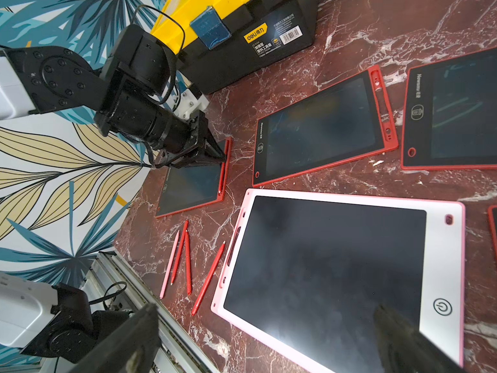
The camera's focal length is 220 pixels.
The pink-and-white tablet at column 326, row 254 is located 18.7 cm from the end effector's fingertips.
The separation between the fingertips and the red stylus at column 216, row 260 measures 28.3 cm.
The planar move that aligns the end effector with the red tablet at column 328, row 131 is 9.6 cm to the right and 1.4 cm up.
Measured along the approach axis, the fingertips are short of the red tablet at column 328, row 131 by 27.5 cm.
